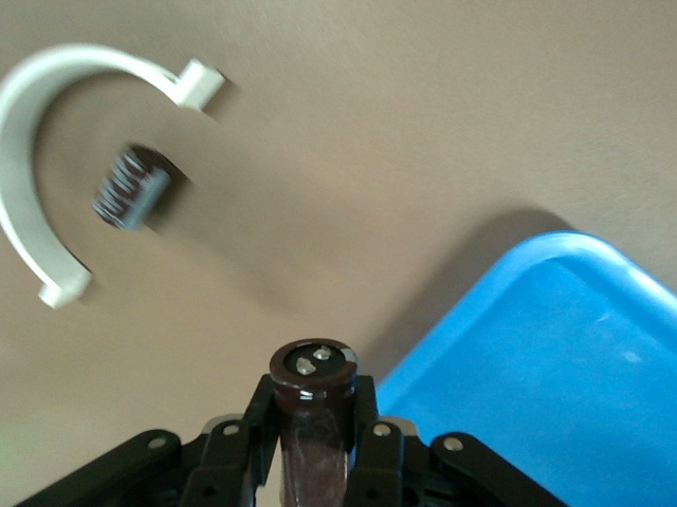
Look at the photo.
Report the depth value at the spot at pixel (58, 93). Give it in centimeters. Roughly is fine. Reply in plain English.
Looks like 26 centimetres.
Camera distance of the spot at pixel (622, 287) in centimeters? Roughly is fine. Reply in plain English.
Its depth is about 21 centimetres.
What distance is the spot at pixel (143, 201) from the camera at in centimeters? Roughly is fine. Reply in plain English.
Close to 24 centimetres.
How far away from the viewer does the spot at pixel (101, 257) sit in centimeters? Roughly is fine. Reply in plain English.
Estimated at 29 centimetres.
the spot at pixel (552, 224) further than 11 centimetres from cam
(yes/no)
Yes.
